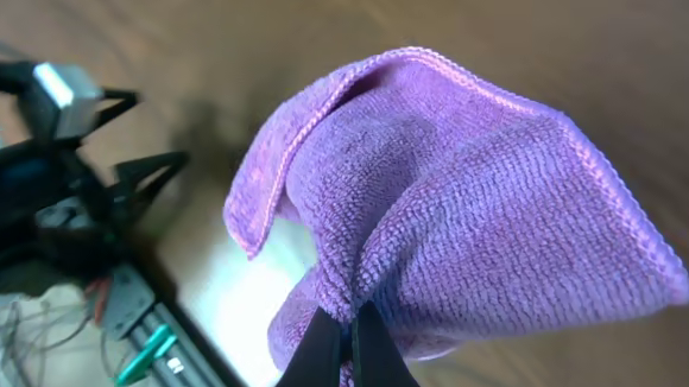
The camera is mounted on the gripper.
Going by depth from the camera, is the spot at (x=51, y=17) the nearer one relative to the spot at (x=543, y=6)?
[1] Yes [2] No
2

Pick the nearer of the spot at (x=58, y=316) and the spot at (x=614, y=137).
[1] the spot at (x=614, y=137) [2] the spot at (x=58, y=316)
1

Find the distance between the spot at (x=70, y=157) and the camera.
[1] 14.2 centimeters [2] 9.5 centimeters [3] 31.6 centimeters [4] 21.2 centimeters
3

Distance of the spot at (x=139, y=200) from the lens?
[1] 36.7 centimeters [2] 24.0 centimeters
1

Guess how far the spot at (x=233, y=97) is from the lens.
[1] 80.5 centimeters [2] 46.7 centimeters [3] 139.0 centimeters [4] 239.8 centimeters
2

Taking depth into account, what's the distance between the spot at (x=543, y=6) and the spot at (x=70, y=157)?
[1] 47.4 centimeters [2] 22.8 centimeters [3] 98.3 centimeters
1

